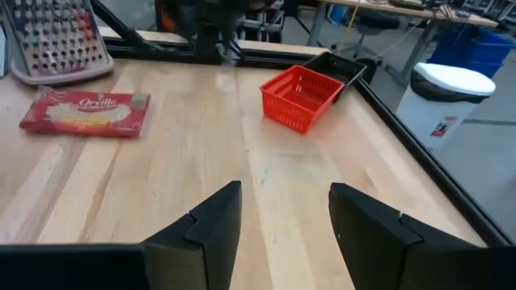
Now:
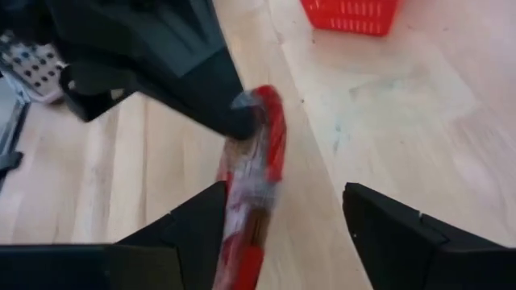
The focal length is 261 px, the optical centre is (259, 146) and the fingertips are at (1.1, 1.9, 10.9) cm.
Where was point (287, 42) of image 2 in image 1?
[246, 116]
